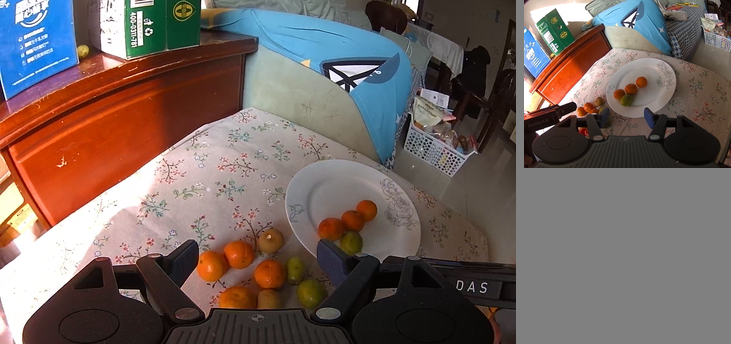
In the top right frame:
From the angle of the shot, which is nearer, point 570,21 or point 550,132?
point 550,132

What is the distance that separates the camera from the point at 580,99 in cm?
35.0

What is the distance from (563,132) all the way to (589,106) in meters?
0.23

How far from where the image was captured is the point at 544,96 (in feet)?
1.14

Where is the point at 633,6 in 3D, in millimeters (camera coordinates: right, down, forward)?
(23, -259, 229)

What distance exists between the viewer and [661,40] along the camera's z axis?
0.918ft

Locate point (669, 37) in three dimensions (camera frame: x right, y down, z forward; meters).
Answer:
(0.164, -0.186, 0.305)

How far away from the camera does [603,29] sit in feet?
1.45

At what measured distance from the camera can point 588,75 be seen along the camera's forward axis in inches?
16.86

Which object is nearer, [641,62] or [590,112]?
[590,112]

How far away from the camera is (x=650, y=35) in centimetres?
28.1

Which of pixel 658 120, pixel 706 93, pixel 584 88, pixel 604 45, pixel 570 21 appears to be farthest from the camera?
pixel 570 21

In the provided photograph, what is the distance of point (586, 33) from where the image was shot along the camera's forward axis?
15.03 inches

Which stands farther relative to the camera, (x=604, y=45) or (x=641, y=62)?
(x=604, y=45)

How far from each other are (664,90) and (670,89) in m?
0.01

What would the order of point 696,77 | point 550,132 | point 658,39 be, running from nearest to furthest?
point 550,132, point 696,77, point 658,39

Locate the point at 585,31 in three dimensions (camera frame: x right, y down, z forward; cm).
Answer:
(-25.4, -34.3, 49.0)

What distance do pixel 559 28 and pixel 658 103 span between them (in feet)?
1.49

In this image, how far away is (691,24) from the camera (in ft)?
1.50

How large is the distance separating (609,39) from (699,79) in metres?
0.46

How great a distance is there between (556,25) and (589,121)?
422 millimetres

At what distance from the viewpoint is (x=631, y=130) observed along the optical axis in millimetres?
205

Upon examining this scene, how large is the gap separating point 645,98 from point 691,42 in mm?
613
